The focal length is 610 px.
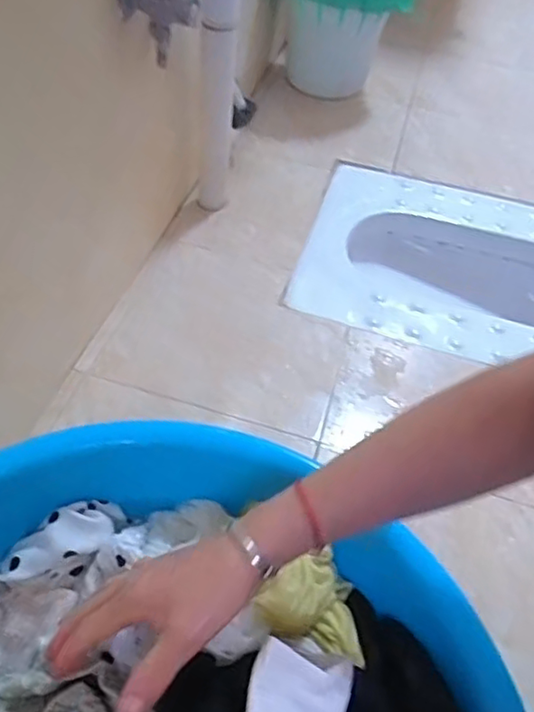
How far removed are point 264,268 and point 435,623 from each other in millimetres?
591

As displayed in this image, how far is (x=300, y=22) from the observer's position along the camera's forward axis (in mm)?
1120

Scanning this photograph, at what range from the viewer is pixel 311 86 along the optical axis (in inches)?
49.38

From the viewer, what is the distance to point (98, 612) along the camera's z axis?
0.402 meters

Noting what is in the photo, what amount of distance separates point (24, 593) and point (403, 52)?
1.186 m

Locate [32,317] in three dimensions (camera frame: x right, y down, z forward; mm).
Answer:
(-240, -39, 618)

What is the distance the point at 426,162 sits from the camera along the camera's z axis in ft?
4.231

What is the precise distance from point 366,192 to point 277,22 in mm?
380

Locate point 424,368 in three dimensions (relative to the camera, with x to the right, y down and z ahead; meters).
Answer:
(0.212, 0.016, 0.832)

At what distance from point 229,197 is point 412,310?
1.154 ft

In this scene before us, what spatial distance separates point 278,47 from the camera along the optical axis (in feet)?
3.974

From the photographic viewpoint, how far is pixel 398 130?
1331 mm

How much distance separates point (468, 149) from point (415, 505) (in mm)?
1077

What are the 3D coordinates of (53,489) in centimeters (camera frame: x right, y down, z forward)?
(-17.9, 11.2, 51.0)

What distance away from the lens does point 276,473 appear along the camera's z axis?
50.5 centimetres

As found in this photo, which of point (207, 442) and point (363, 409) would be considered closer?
point (207, 442)

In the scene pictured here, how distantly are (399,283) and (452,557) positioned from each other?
0.560m

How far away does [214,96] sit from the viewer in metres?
0.877

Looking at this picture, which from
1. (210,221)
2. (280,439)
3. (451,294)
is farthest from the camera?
(451,294)

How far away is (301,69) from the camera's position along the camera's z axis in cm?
121.7

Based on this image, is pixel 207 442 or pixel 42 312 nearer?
pixel 207 442

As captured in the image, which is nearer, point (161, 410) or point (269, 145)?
point (161, 410)

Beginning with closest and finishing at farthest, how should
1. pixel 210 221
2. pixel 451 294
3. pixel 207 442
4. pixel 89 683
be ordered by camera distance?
pixel 89 683 < pixel 207 442 < pixel 210 221 < pixel 451 294
